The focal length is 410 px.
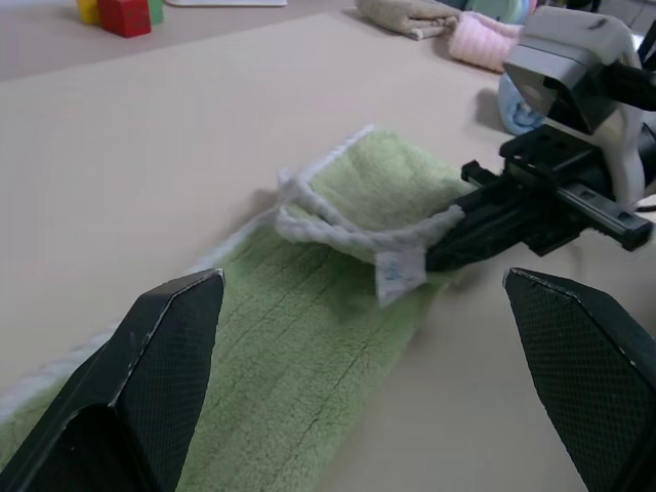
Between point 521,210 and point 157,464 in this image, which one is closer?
point 157,464

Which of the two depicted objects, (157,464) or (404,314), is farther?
(404,314)

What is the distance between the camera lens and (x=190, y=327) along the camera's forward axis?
0.079 m

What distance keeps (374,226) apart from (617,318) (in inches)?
6.27

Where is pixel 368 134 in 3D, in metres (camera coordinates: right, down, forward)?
(0.030, -0.083, 0.296)

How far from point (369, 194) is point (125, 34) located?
403 millimetres

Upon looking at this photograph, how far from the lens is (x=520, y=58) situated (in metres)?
0.179

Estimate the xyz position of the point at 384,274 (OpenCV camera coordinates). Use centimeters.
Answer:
(2.8, 1.3, 19.6)

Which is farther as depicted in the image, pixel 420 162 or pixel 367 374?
pixel 420 162

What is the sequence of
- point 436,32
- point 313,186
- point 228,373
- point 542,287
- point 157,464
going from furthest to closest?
1. point 436,32
2. point 313,186
3. point 228,373
4. point 542,287
5. point 157,464

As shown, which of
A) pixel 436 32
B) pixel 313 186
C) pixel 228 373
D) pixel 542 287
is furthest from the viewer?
pixel 436 32

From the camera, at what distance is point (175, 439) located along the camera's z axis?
0.227 feet

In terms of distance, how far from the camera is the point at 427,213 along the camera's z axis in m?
0.242

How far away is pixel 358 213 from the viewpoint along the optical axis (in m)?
0.230

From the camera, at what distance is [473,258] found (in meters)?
0.199

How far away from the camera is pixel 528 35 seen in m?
0.180

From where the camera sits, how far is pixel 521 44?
182 mm

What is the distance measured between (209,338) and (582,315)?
2.96 inches

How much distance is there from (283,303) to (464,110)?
37.1 cm

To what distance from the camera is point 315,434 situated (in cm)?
16.1

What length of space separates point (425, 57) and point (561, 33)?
1.544 feet

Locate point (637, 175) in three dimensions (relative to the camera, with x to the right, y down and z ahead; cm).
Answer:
(15.4, -3.5, 19.6)

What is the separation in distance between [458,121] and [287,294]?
327 mm
